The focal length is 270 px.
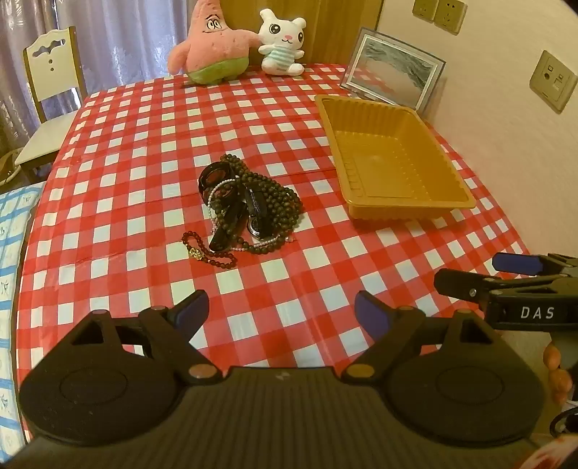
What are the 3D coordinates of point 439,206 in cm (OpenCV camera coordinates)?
(20.6, -2.9, 31.2)

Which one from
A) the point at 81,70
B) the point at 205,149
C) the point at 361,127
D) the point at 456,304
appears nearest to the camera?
the point at 456,304

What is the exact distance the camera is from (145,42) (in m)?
1.06

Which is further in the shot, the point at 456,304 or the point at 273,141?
the point at 273,141

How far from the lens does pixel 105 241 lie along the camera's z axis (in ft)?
0.99

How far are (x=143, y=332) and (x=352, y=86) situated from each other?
66.2 centimetres

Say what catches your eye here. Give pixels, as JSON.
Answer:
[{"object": "orange plastic tray", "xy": [393, 213]}]

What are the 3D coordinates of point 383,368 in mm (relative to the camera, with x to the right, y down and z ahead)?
(25, 35, 57)

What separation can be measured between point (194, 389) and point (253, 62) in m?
0.74

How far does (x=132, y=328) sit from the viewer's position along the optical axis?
78mm

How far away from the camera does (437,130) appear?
0.55 metres

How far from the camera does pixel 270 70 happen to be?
58.0cm

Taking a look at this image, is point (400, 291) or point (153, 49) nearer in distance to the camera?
point (400, 291)

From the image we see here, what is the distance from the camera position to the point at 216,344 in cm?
25.2

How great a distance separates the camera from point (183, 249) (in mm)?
314

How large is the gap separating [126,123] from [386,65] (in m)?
0.58

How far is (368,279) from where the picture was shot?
12.20 inches

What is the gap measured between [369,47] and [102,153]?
613mm
